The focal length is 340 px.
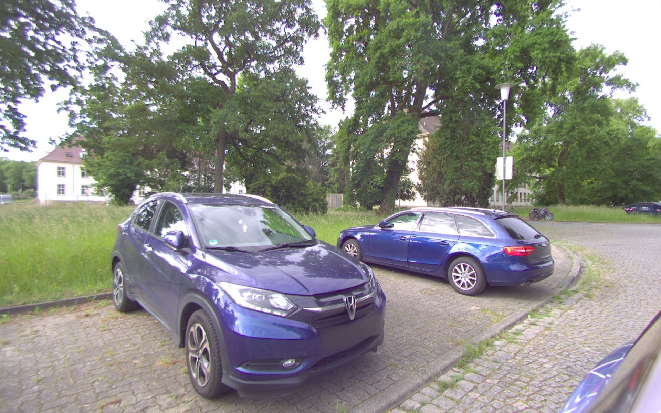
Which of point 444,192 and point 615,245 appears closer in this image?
point 615,245

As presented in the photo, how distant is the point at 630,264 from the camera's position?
8.67 metres

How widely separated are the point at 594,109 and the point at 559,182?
9.91 m

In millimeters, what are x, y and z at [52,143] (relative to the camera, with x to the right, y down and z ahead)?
(-32048, -6682, 40084)

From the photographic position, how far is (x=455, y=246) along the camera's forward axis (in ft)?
19.7

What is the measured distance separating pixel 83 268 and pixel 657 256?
45.7 feet

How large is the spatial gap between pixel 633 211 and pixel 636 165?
101 feet

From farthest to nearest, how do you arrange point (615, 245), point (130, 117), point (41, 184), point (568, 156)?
point (41, 184) → point (568, 156) → point (130, 117) → point (615, 245)

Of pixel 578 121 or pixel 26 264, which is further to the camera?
pixel 578 121

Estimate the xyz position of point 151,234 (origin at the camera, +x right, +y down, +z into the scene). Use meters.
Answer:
(-1.97, 0.34, 3.87)

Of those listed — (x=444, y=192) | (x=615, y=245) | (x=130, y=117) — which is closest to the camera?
(x=615, y=245)

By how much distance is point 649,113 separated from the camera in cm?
6092

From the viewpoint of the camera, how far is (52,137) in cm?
4017

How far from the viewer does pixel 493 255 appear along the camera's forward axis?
557 cm

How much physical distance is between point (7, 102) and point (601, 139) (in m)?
58.3

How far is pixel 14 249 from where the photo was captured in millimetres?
5277

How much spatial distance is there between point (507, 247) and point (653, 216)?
34.3 m

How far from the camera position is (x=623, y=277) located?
7232 mm

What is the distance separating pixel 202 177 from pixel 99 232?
3804 centimetres

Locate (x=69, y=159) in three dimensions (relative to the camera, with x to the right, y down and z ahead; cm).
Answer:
(-5735, -919, 7626)

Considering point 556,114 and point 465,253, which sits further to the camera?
point 556,114

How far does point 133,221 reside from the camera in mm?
4603

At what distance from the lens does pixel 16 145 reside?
2225 centimetres
